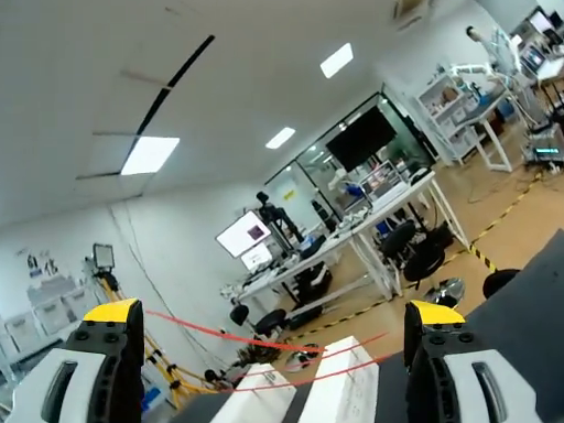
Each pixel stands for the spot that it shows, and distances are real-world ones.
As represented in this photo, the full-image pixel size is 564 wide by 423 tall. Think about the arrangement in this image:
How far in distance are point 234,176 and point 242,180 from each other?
0.61m

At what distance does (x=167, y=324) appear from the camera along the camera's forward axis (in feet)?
7.27

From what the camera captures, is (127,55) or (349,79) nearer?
(127,55)

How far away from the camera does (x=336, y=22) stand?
2.06m

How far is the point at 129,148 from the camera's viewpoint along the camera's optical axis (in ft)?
6.49

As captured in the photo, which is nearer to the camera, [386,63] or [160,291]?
[160,291]

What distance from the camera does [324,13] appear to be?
5.965ft

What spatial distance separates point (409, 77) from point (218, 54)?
3764 mm

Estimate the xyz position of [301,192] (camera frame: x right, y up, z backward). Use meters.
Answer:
(0.470, 0.469, -5.649)

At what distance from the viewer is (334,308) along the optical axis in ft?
7.91

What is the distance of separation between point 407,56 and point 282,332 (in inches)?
206.37

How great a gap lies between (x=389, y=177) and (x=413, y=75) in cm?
326.5

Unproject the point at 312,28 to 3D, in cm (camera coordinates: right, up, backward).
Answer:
(35.9, 203.7, -198.4)

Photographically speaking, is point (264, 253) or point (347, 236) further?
point (264, 253)

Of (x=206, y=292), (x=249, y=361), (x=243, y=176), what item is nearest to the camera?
(x=249, y=361)

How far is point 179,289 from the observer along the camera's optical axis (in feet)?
8.72

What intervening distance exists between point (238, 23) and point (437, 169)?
471.2 cm

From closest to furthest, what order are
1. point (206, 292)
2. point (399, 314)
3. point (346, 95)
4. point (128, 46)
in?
point (128, 46) < point (399, 314) < point (206, 292) < point (346, 95)

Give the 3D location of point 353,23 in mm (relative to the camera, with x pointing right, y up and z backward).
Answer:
(968, 2461, -2216)

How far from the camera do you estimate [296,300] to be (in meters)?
2.83

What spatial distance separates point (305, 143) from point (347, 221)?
13.531 ft

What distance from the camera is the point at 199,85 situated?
6.300 feet

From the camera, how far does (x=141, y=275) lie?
2331mm
